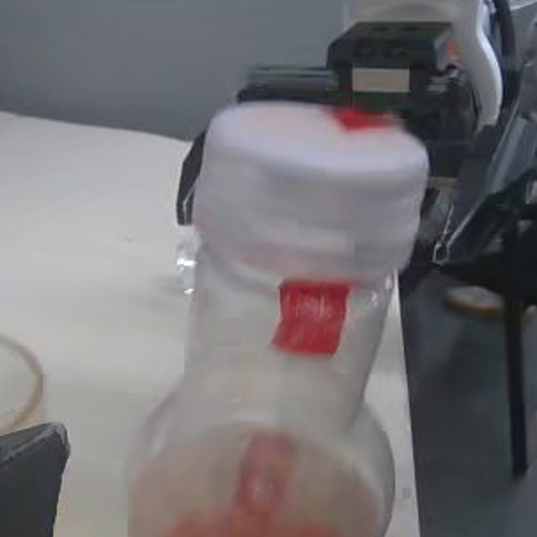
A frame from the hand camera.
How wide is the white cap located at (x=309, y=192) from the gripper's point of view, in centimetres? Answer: 3.7 centimetres
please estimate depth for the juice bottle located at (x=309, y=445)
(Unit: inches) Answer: 5.5 inches
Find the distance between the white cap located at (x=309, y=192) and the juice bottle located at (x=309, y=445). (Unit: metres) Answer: 0.053 metres
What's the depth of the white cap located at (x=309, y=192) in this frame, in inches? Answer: 4.3 inches
